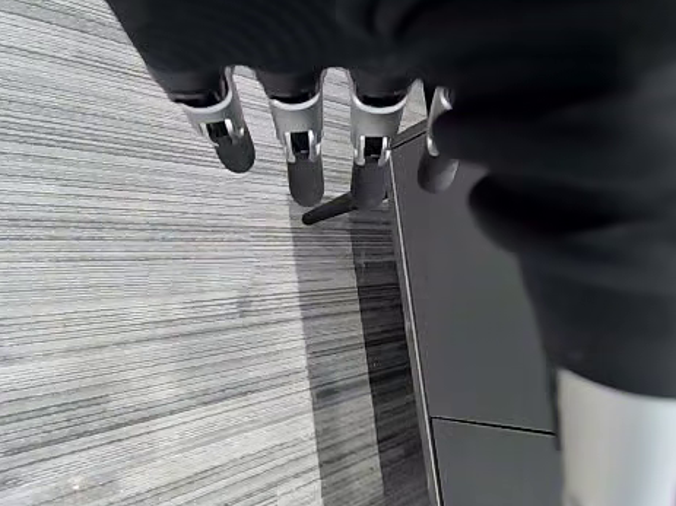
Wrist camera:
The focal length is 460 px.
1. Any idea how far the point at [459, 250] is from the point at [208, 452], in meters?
0.436 m
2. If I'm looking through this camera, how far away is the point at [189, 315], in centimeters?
64.3 cm
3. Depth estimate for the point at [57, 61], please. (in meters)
0.588 m
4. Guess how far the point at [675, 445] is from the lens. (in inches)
2.7 in
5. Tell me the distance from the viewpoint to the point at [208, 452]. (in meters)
0.634 m
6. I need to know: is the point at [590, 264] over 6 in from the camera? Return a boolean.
false
